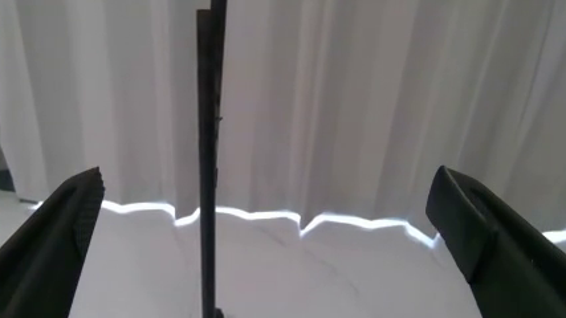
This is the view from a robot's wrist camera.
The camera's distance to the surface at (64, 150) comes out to 1.34 meters.
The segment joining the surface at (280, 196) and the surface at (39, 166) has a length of 0.81 meters.
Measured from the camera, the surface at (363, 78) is 1.29 meters away.
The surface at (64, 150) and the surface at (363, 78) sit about 0.97 meters from each other.
